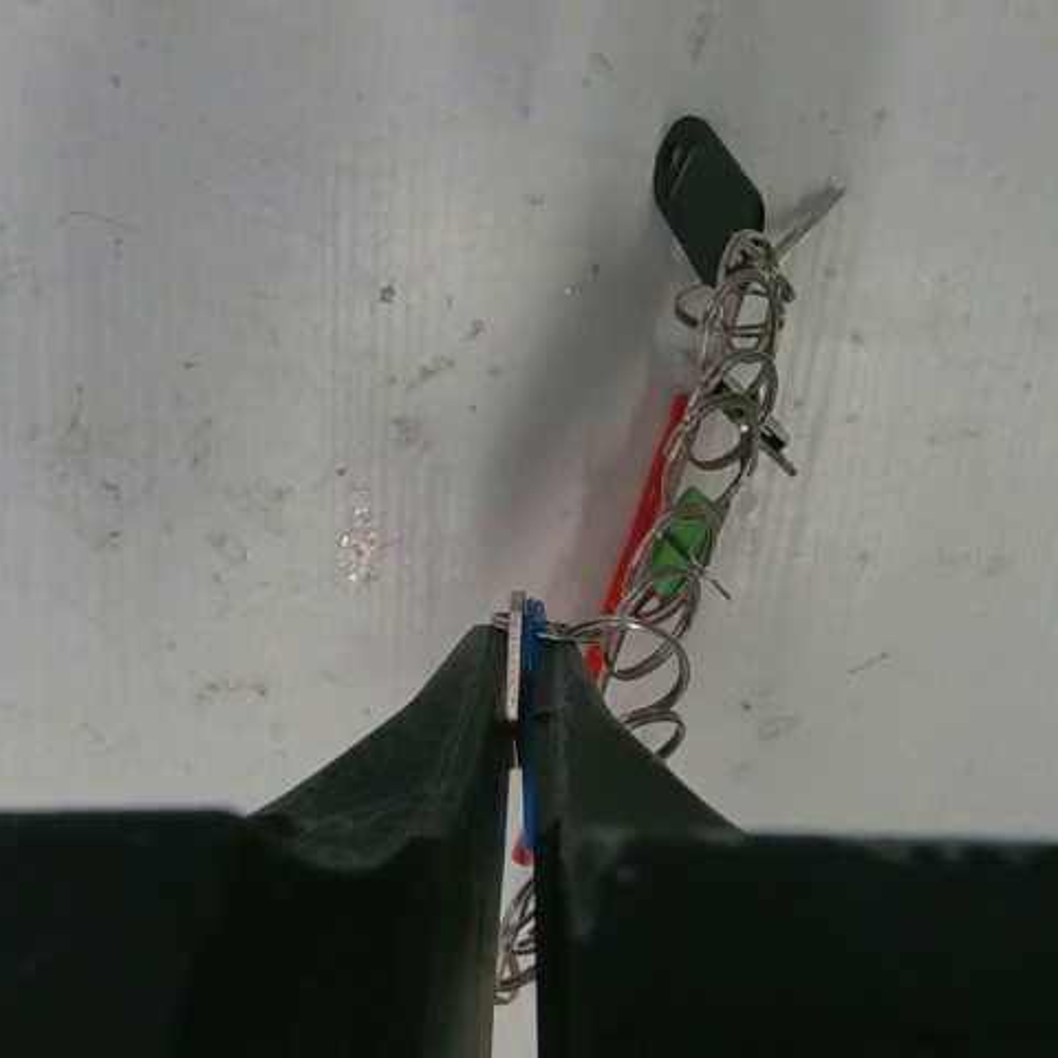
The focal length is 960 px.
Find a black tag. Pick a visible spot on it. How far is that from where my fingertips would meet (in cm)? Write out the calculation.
Where the fingertips would meet: at (526, 649), depth ~ 14.9 cm
Black tag: at (710, 203), depth ~ 22.3 cm
Forward = object depth - fingertip depth = 22.3 - 14.9 = 7.4 cm
Right of the fingertips ~ 4.1 cm
Down from the fingertips ~ -9.6 cm
Straight-line distance = sqrt(forward**2 + right**2 + down**2) = sqrt(7.4**2 + 4.1**2 + (-9.6)**2) = 12.8 cm
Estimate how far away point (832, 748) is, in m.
0.264
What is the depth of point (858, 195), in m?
0.225
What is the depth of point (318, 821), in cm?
7.6
